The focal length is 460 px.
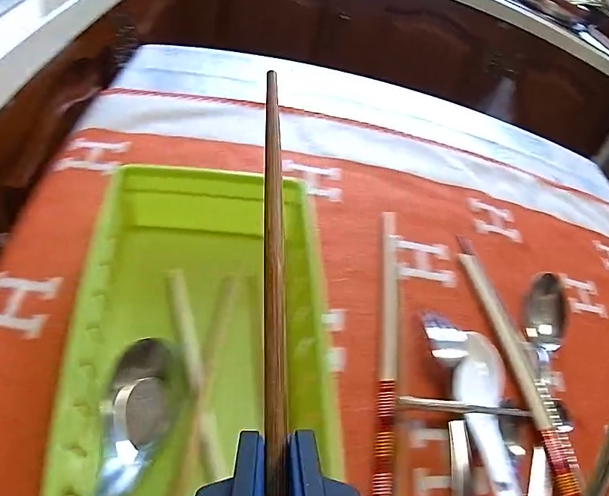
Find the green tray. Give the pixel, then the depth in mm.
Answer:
(89,346), 199 mm

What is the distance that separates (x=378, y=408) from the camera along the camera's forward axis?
24.5 cm

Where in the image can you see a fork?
(443,339)

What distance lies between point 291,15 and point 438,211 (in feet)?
2.409

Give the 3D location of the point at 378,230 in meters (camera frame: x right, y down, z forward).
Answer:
(0.056, -0.014, 0.352)

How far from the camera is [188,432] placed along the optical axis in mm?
208

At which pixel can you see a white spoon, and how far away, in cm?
(481,392), 25.9 cm

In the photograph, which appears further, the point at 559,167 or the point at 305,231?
the point at 559,167

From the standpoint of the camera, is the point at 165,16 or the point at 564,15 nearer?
the point at 165,16

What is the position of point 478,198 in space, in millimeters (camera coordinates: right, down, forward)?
(166, -51, 423)

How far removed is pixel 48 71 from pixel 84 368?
0.323 m

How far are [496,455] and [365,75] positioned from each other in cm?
95.7

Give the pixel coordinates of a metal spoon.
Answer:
[546,301]

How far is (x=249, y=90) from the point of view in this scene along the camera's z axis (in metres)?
0.471

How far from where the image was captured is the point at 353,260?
32.3 cm

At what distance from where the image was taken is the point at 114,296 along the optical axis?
9.81 inches

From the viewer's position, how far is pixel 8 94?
279 mm

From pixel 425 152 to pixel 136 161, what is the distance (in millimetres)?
277

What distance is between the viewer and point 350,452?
8.84 inches

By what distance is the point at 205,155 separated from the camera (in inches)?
14.50

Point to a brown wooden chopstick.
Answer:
[273,271]

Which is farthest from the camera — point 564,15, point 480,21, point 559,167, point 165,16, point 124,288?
point 564,15

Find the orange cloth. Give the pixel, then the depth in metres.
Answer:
(417, 186), 0.408 metres
